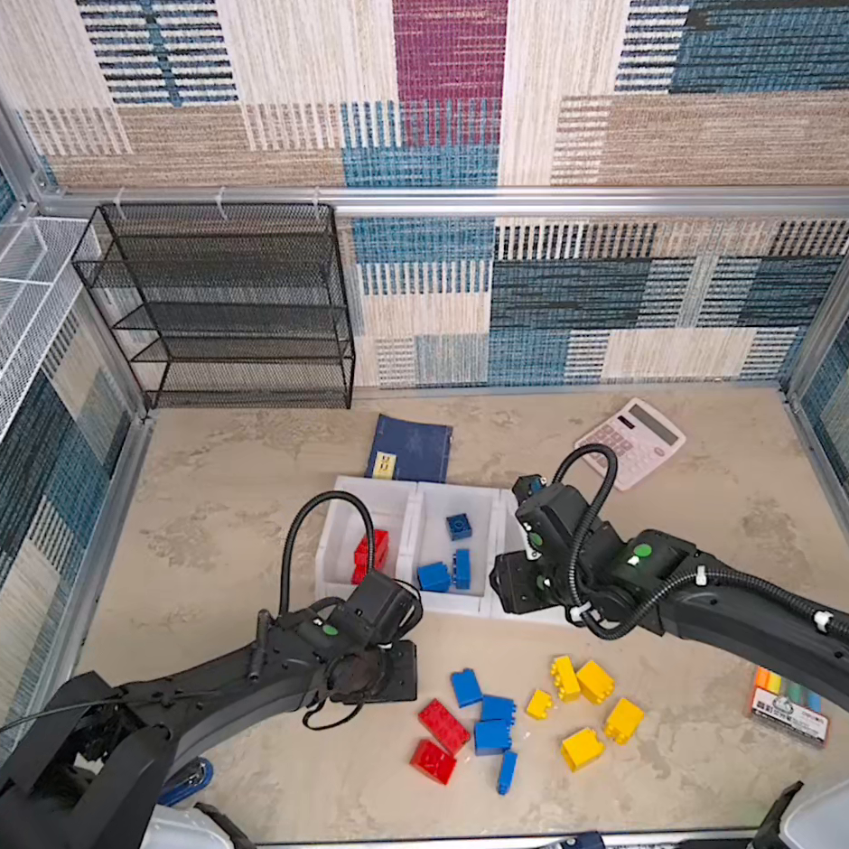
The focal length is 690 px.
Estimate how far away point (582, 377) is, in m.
1.257
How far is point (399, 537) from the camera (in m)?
0.950
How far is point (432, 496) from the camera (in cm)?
100.3
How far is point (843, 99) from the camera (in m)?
0.877
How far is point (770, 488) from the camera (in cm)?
109.7
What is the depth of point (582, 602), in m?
0.617
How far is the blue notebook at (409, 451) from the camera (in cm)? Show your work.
Opposite edges: (371, 444), (447, 458)
Real span: about 12.7 cm
Span in pixels = sqrt((447 - 371)^2 + (458 - 444)^2) = 77 px
Distance = focal length * real span / span in pixels = 690 * 12.7 / 77 = 113.8 cm
